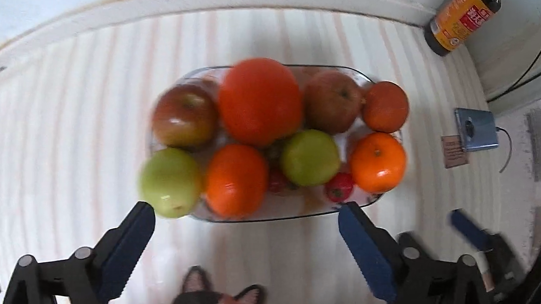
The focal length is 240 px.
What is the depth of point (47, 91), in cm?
26.0
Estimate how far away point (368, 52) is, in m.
0.286
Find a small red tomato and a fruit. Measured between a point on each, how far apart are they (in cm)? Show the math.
Small red tomato: at (338, 189), depth ≈ 20.9 cm
Fruit: at (259, 94), depth ≈ 18.2 cm
Difference across the image ≈ 11.5 cm
Depth difference = 20.9 − 18.2 = 2.7 cm
Total distance = √(difference across the image² + depth difference²) = √(11.5² + 2.7²) = 11.8 cm
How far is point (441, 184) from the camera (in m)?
0.245
